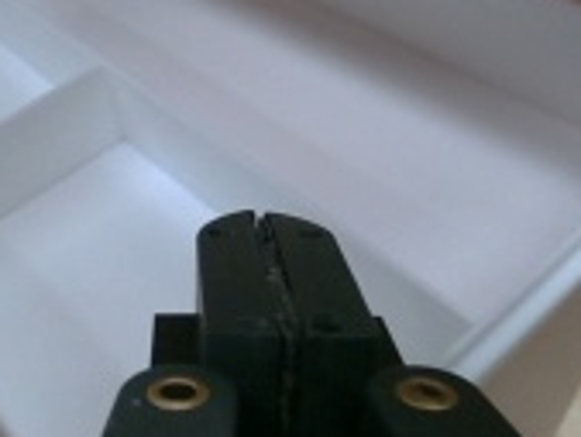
**Guess how far point (335,36) is from the lens.**
207 millimetres, roughly.

**Guess how far point (359,366) is from the lens.**
70 millimetres, roughly.

**Guess how far point (194,194) is from the lens.**
171 millimetres, roughly.

